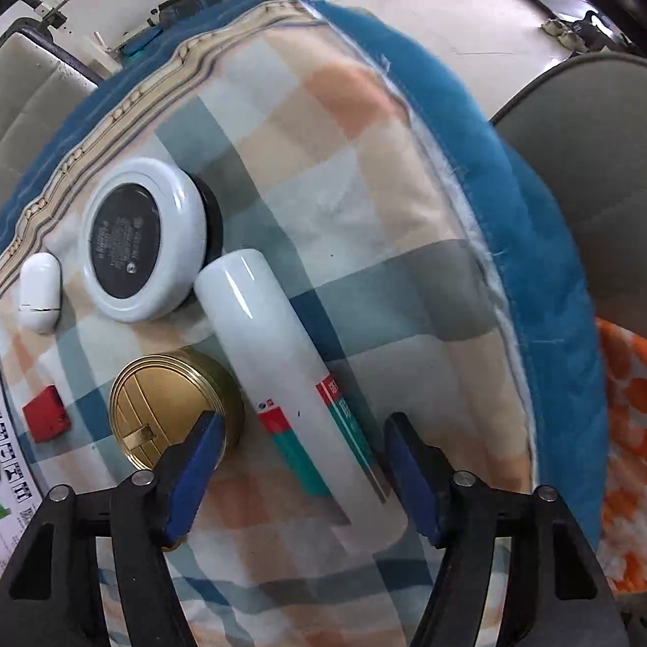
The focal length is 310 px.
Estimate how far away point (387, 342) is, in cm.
11.9
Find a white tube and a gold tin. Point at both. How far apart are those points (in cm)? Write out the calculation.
White tube: pixel (278, 367), depth ≈ 10.9 cm
Gold tin: pixel (160, 394), depth ≈ 12.9 cm
Gap across the image ≈ 5.9 cm
Depth gap = 12.9 - 10.9 = 2.0 cm
Distance = √(gap across the image² + depth gap²) = √(5.9² + 2.0²) = 6.2 cm
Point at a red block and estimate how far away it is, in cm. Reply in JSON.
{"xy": [46, 416], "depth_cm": 17.6}
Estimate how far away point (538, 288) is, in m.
0.098
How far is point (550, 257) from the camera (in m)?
0.096
